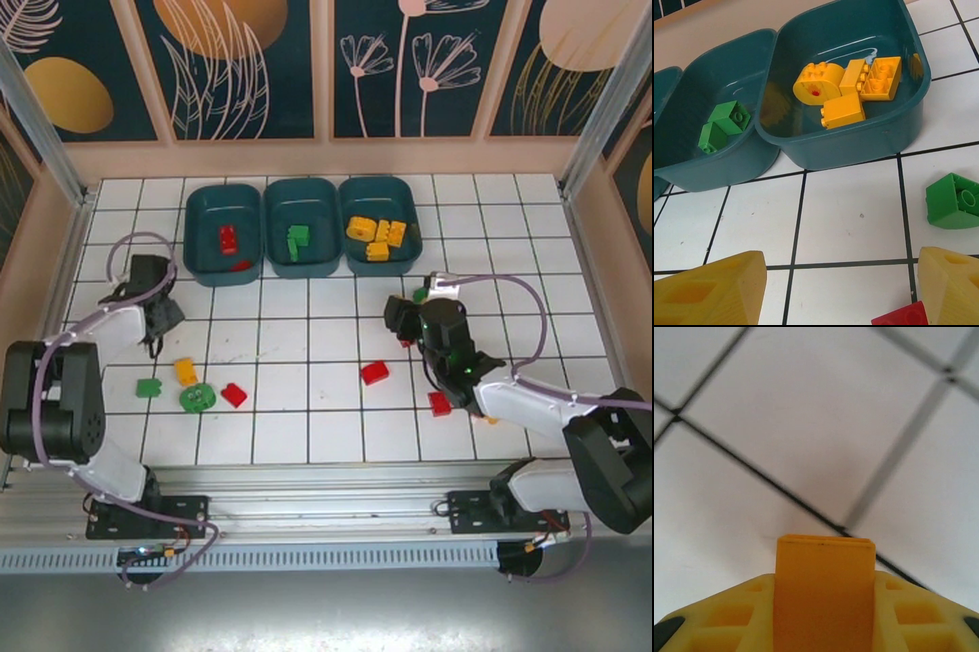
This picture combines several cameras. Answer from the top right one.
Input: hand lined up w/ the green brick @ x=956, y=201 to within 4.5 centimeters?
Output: no
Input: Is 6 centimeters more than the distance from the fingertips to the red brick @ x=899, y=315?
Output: no
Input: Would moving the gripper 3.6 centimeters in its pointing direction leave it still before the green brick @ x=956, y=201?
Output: yes
